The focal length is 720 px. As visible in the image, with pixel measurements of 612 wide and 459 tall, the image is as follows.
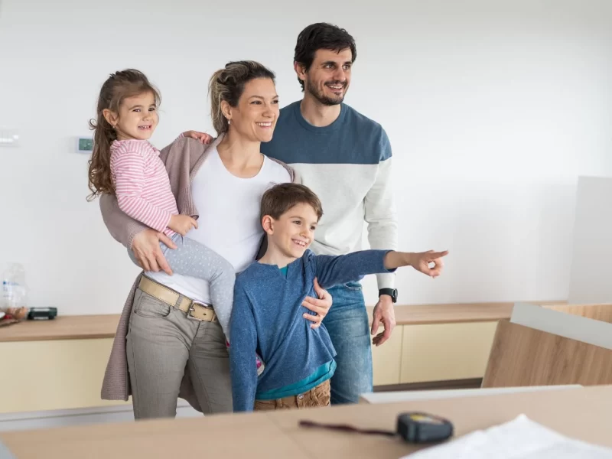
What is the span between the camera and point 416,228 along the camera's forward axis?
13.6ft

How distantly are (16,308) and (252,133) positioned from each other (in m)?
1.84

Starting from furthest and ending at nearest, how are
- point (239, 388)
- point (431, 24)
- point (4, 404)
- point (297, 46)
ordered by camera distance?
point (431, 24) → point (4, 404) → point (297, 46) → point (239, 388)

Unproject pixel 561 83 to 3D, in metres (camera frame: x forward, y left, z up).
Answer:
(4.50, -1.59, 0.91)

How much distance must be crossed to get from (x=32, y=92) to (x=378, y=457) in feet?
9.54

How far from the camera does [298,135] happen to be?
2340mm

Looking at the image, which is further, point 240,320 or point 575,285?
point 575,285

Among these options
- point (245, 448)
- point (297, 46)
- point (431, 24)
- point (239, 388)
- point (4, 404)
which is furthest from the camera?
point (431, 24)

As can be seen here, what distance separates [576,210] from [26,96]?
302 cm

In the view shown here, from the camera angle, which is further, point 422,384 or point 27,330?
point 422,384

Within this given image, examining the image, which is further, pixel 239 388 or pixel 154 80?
pixel 154 80

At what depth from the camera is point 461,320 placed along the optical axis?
393 centimetres

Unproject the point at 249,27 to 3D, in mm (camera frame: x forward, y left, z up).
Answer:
(3717, 293, 1036)

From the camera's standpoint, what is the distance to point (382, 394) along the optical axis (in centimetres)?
133

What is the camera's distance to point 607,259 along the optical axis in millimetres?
4051

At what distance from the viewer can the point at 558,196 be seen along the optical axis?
4.52m

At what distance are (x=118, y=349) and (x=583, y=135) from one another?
348 centimetres

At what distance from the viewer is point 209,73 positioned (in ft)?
12.0

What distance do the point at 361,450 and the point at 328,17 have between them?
3.19 m

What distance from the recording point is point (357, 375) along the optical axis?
2.30m

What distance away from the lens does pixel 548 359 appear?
2346 millimetres

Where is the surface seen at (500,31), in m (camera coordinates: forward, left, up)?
(4.31, -1.16, 1.18)

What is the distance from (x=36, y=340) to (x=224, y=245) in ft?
4.79
